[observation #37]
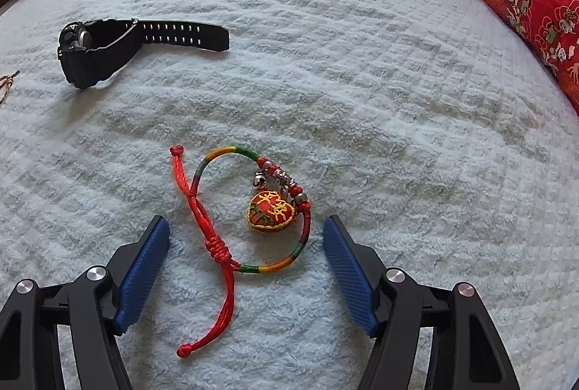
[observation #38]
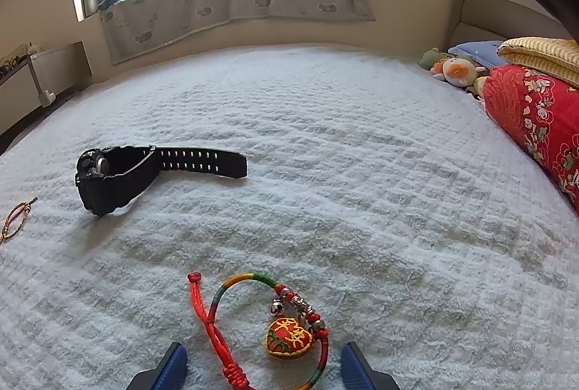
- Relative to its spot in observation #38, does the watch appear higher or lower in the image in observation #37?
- higher
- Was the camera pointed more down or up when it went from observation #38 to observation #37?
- down
